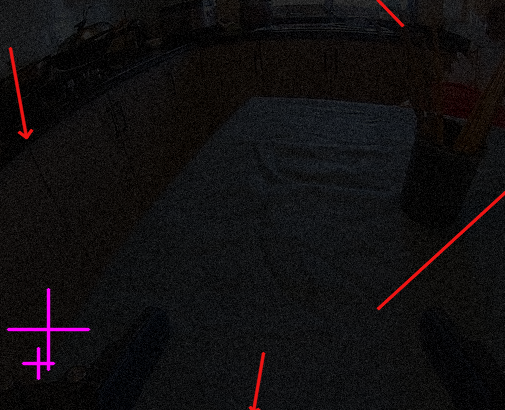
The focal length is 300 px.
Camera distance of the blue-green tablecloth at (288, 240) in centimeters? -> 29.3 cm
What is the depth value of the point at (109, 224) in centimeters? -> 105.5 cm
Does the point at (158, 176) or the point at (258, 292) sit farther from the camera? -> The point at (158, 176)
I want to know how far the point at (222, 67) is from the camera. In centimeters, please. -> 152.8 cm
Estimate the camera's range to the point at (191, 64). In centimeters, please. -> 144.7 cm
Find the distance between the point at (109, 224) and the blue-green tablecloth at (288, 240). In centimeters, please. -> 96.6 cm
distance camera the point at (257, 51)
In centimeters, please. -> 141.8 cm
